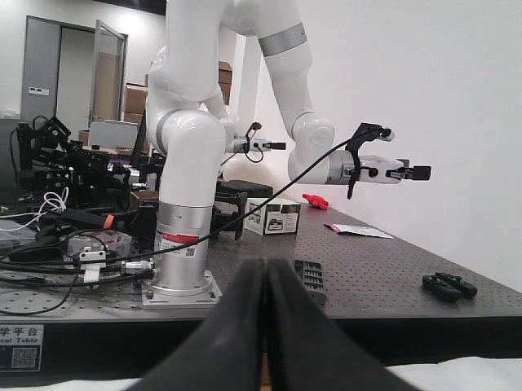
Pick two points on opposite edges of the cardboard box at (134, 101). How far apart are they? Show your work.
Actual size ≈ 28.7 cm
Opposite edges: (133, 112), (137, 86)
Size in pixels = √((137 - 133)² + (112 - 86)²) = 26 px
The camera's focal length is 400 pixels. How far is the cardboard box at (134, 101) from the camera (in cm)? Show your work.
Depth = focal length · actual size / size in pixels = 400 · 28.7 / 26 = 441.5 cm
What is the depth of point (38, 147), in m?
1.086
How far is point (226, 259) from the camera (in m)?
0.918
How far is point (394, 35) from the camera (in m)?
1.480
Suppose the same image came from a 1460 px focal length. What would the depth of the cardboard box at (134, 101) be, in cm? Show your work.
Depth = focal length · actual size / size in pixels = 1460 · 28.7 / 26 = 1611.6 cm
